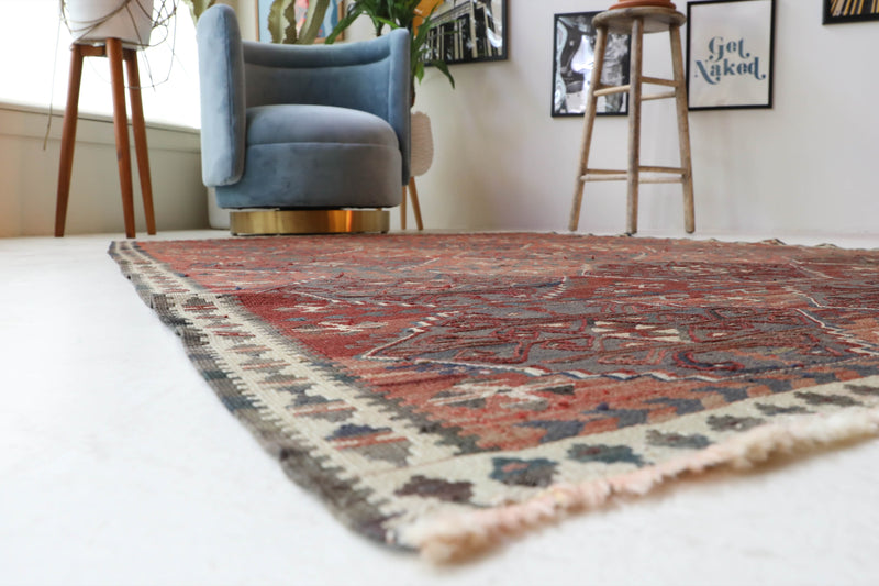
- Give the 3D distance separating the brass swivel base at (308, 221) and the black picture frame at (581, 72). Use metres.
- Estimated: 1.29 meters.
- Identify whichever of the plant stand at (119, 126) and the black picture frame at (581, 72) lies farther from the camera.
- The black picture frame is more distant.
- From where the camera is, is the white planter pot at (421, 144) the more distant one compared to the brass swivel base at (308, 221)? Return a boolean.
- true
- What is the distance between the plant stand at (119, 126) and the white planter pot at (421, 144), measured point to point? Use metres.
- Approximately 1.10 meters.
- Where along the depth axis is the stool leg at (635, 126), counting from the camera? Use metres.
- Somewhere near 3.58 meters.
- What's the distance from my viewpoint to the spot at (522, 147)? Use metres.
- Estimated at 4.26 meters.
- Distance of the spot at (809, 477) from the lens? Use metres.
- About 1.53 meters.
